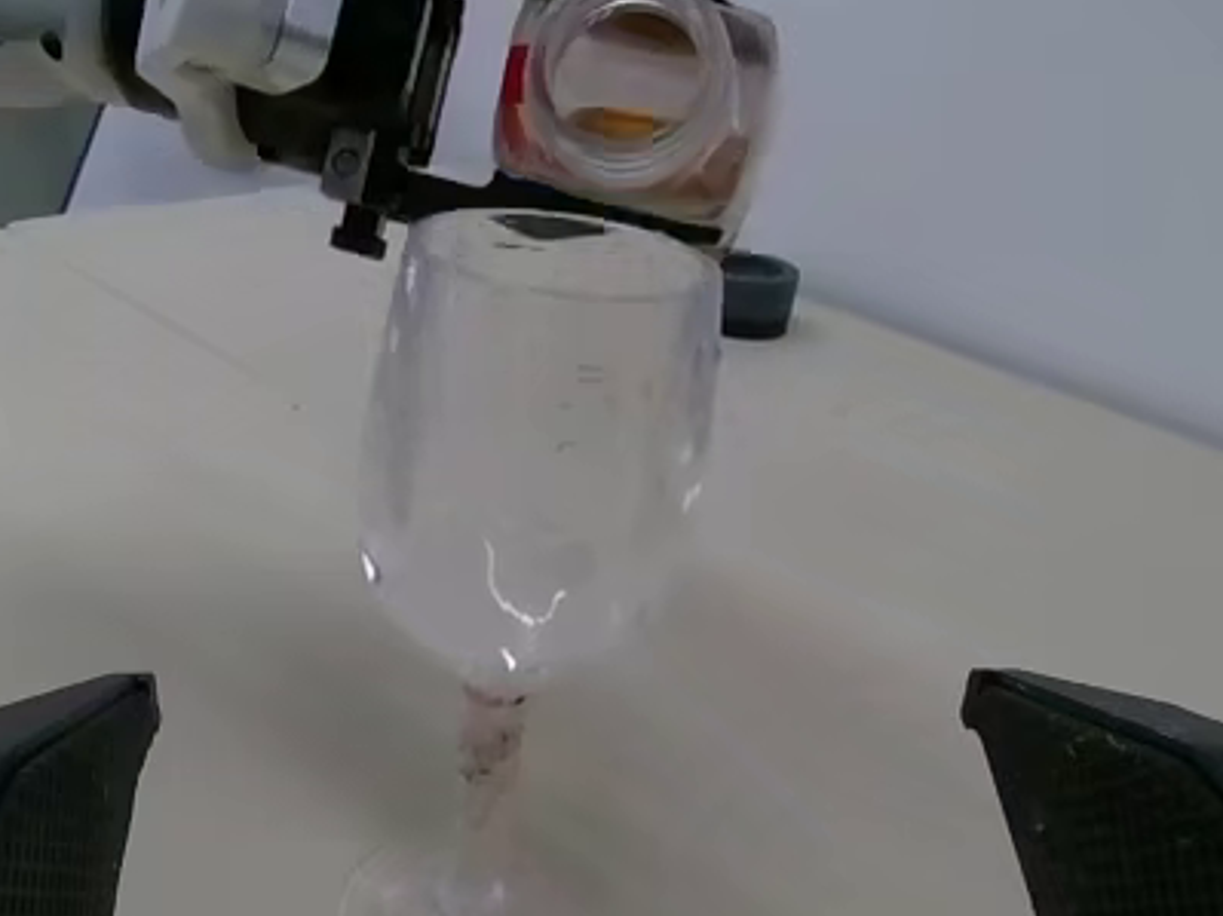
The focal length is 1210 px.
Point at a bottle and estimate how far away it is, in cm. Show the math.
Location: (636, 99)
Endpoints: (513, 51), (768, 119)
Apparent size = √((768 - 513)² + (119 - 51)²) = 264 px
True size ≈ 5.3 cm
Distance from the camera = focal length · true size / apparent size = 1210 · 5.3 / 264 = 24.3 cm
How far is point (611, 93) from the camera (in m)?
0.239
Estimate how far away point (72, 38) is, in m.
0.256
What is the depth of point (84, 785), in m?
0.086
